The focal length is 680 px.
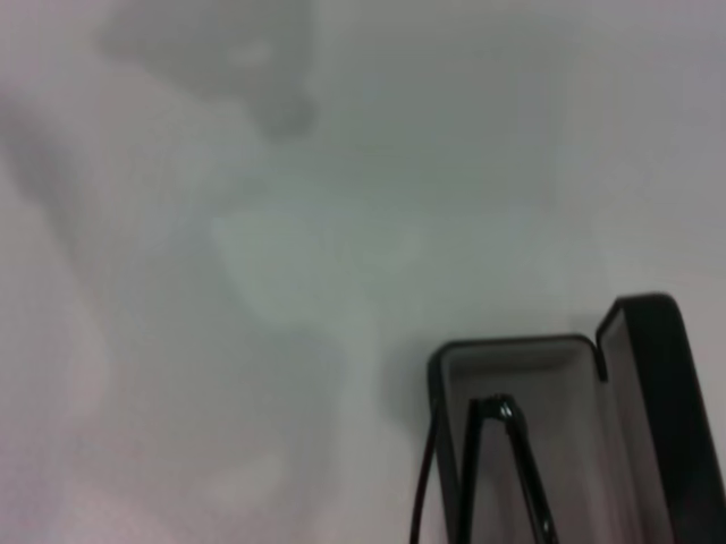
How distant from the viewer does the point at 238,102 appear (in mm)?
297

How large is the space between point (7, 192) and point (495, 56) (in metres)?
0.23

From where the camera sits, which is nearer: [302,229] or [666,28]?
[302,229]

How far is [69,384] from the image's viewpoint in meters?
0.24

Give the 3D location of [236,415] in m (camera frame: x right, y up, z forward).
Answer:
(-0.050, -0.053, 0.259)

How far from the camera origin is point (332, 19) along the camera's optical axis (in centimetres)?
32.5

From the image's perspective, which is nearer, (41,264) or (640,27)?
(41,264)

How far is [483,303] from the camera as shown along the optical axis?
0.30 meters

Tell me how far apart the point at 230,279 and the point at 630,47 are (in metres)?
0.25

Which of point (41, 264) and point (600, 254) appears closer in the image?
point (41, 264)

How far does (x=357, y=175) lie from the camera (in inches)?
11.96

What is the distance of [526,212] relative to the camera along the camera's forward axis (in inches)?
12.62

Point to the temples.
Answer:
(526,462)

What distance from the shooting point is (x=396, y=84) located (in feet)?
1.06

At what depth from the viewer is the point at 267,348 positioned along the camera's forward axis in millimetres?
271

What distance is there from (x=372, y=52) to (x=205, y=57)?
7.7cm

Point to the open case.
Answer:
[533, 367]

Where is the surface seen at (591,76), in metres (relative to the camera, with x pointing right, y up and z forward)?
(0.113, 0.101, 0.355)
